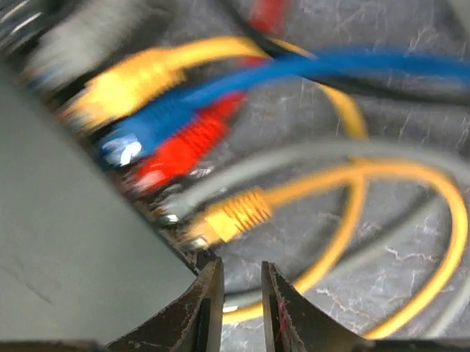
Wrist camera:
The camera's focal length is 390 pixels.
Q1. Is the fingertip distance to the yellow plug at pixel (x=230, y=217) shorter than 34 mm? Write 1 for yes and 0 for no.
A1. 1

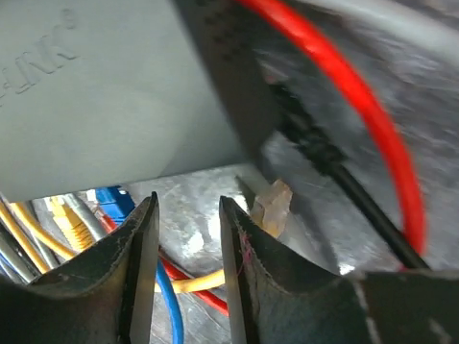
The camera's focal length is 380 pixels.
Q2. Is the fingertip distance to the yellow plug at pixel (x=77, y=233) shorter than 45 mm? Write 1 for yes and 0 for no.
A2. 0

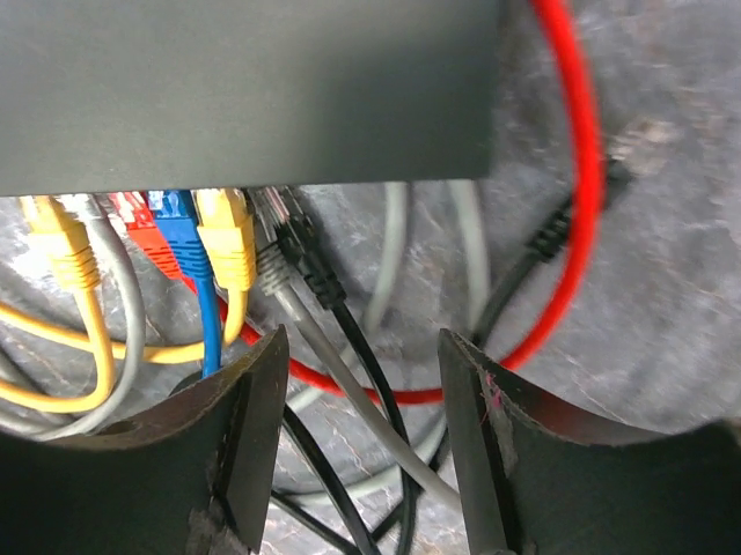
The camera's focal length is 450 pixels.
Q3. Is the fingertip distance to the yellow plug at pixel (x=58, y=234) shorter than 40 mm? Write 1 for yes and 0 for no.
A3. 0

